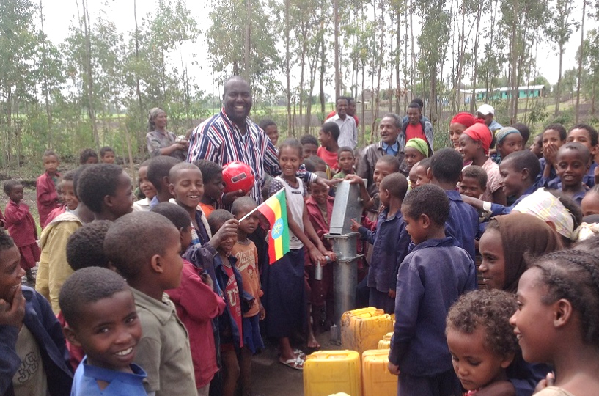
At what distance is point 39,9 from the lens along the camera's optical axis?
16.1m

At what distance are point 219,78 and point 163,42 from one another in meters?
2.23

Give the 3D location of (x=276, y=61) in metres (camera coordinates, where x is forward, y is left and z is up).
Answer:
(17.16, 0.82, 4.74)

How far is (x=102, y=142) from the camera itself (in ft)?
60.1

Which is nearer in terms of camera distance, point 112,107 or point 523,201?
point 523,201

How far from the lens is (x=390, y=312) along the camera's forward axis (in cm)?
407

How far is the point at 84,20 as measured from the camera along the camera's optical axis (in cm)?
1452

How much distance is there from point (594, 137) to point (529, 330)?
3557mm

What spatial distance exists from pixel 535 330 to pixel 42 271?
2.39m

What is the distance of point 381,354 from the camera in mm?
3225

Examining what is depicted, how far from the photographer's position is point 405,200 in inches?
108

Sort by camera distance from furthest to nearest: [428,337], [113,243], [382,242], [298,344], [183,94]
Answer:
[183,94] → [298,344] → [382,242] → [428,337] → [113,243]

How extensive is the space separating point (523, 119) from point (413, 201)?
16.2 metres

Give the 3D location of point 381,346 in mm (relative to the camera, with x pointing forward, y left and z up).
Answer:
(3389, -565, -1021)

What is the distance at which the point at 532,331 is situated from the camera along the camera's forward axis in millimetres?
1422

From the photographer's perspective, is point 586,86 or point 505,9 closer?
point 505,9

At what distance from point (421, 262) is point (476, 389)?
74cm

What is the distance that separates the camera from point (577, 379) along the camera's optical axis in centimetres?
132

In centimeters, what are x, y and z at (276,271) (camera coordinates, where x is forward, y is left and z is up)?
(426, 20, -64)

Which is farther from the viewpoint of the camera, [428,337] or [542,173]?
[542,173]

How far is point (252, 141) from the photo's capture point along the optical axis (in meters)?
4.32

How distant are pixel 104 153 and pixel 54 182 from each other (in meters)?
1.26

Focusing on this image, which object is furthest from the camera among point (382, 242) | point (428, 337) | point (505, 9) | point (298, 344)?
point (505, 9)
